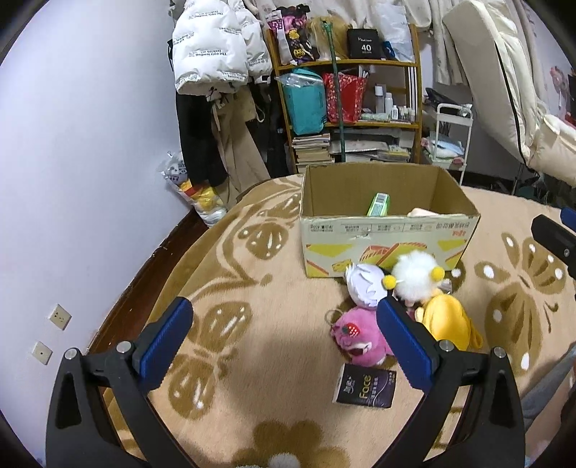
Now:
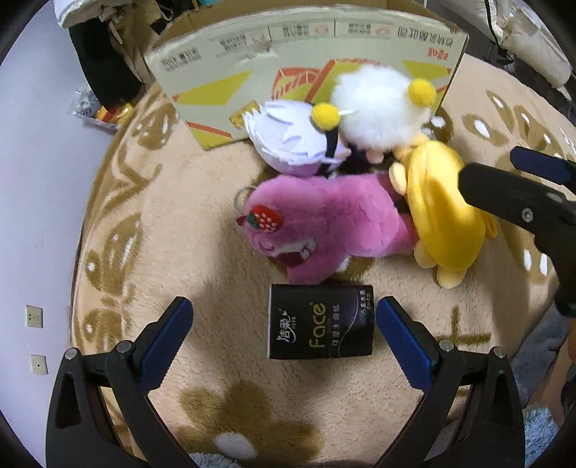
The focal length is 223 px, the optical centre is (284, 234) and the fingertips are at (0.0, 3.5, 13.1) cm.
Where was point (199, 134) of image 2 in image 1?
[310, 269]
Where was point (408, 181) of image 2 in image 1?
[424, 316]
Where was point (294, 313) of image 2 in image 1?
[354, 378]
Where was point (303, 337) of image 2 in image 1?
[357, 391]
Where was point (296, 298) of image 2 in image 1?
[357, 371]
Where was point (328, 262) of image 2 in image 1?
[375, 356]
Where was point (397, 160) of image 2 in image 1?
[420, 305]
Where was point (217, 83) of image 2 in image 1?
[334, 246]
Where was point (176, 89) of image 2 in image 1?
[311, 242]
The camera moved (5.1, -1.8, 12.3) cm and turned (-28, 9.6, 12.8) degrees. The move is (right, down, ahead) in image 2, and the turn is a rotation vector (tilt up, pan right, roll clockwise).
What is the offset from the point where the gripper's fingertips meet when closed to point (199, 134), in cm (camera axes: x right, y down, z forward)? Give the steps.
Match in image 1: (310, 269)
Lens distortion: too large to triangulate
Estimated depth ≈ 16.8 cm
Right of the camera ≈ -7.3 cm
Down from the camera ≈ -8.7 cm
Offset = (right, down, depth) - fingertips = (-7.3, -8.7, 16.8) - (0.0, 3.5, 13.1) = (-7.3, -12.2, 3.7) cm
Is that point where the fingertips would close? no
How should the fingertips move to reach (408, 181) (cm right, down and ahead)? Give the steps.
Match in image 1: (424, 316)
Lens distortion: too large to triangulate
Estimated depth ≈ 11.4 cm
Right of the camera ≈ 7.3 cm
Down from the camera ≈ -3.2 cm
Offset = (right, down, depth) - fingertips = (7.3, -3.2, 11.4) - (0.0, 3.5, 13.1) = (7.3, -6.7, -1.7) cm
Is that point where the fingertips would close? no
